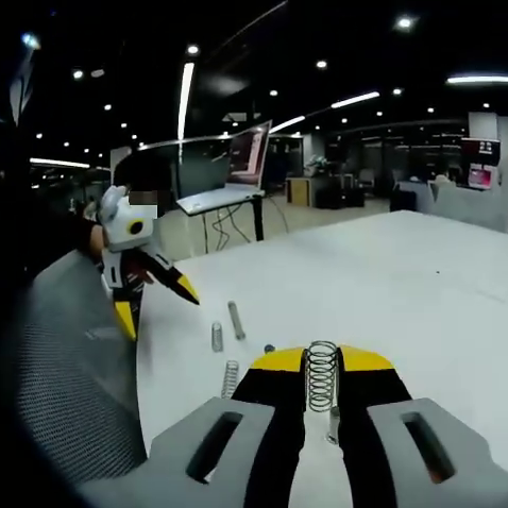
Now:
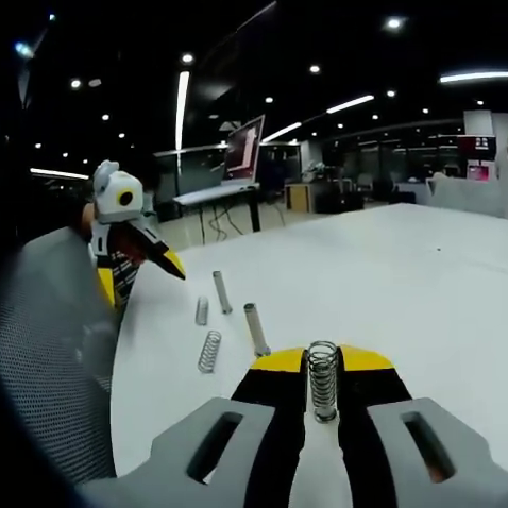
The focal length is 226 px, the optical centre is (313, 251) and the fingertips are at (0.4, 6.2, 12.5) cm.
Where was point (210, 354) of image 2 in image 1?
[230, 383]
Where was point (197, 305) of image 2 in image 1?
[211, 330]
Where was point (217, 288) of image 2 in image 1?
[231, 317]
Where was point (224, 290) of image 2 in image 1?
[238, 318]
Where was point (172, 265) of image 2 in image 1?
[186, 291]
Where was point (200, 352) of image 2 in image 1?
[221, 383]
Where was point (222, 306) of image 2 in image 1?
[236, 332]
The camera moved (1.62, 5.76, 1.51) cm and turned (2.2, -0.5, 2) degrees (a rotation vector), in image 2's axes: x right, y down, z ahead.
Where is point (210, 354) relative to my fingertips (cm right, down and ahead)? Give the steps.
Same point in image 1: (230, 383)
Lens distortion: too large to triangulate
Depth ~ 19.9 cm
Right of the camera ~ -10.7 cm
Down from the camera ~ 10.8 cm
From the fingertips = (right, down, depth) - fingertips = (-10.7, 10.8, 19.9) - (0.4, 6.2, 12.5) = (-11.1, 4.6, 7.4) cm
If I closed now, would that point be between the fingertips? no
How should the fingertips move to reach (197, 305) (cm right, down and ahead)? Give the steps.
Same point in image 1: (211, 330)
Lens distortion: too large to triangulate
Depth ~ 29.1 cm
Right of the camera ~ -16.9 cm
Down from the camera ~ 7.9 cm
From the fingertips = (right, down, depth) - fingertips = (-16.9, 7.9, 29.1) - (0.4, 6.2, 12.5) = (-17.3, 1.7, 16.6) cm
If I closed now, would that point be between the fingertips? no
